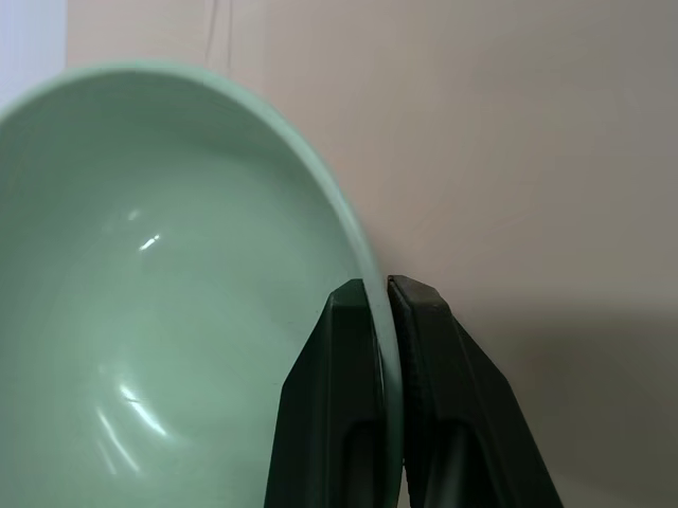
- distance camera pixel <122, 222>
- 12.7 cm
- distance camera pixel <89, 487>
- 12.9 cm
- distance camera pixel <201, 274>
- 12.6 cm
- distance camera pixel <237, 223>
- 11.7 cm
